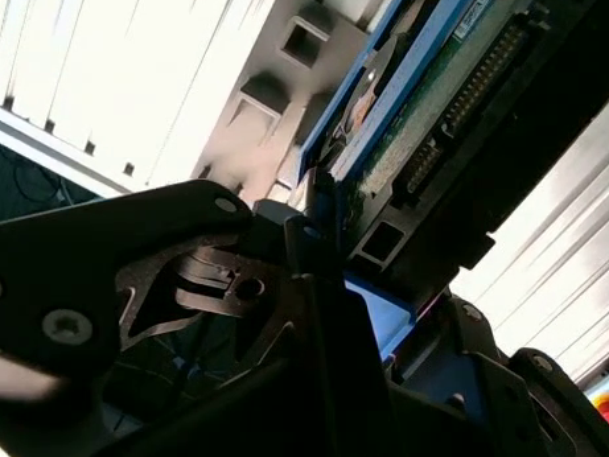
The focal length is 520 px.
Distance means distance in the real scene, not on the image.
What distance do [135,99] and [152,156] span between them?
2.07 inches

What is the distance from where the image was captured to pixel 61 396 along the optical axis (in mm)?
67

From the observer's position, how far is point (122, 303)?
0.09 metres

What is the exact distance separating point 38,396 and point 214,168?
0.42 m

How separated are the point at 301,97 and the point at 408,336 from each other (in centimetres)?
34.0

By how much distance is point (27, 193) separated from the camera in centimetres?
147.9

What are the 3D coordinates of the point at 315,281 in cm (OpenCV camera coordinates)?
(0.2, 1.0, 9.7)

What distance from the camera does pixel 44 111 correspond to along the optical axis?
482 millimetres

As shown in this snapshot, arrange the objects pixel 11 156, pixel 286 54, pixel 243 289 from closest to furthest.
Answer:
pixel 243 289 → pixel 286 54 → pixel 11 156

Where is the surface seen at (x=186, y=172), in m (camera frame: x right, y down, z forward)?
(-0.109, -0.052, 0.495)

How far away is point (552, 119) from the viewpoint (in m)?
0.11

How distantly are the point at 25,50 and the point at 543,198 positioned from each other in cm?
46.8

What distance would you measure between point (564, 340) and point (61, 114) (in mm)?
543

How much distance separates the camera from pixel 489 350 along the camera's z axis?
0.379 ft

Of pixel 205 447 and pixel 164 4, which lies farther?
pixel 164 4

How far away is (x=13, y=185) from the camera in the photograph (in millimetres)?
1470

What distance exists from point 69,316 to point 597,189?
0.48 m

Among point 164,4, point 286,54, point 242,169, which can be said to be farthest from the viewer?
point 242,169

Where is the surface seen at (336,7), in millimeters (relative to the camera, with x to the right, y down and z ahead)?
(25, -170, 411)

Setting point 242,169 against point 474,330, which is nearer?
point 474,330

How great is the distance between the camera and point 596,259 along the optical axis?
0.49 meters

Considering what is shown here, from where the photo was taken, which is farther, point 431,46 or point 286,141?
point 286,141

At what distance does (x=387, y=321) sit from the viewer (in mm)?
128
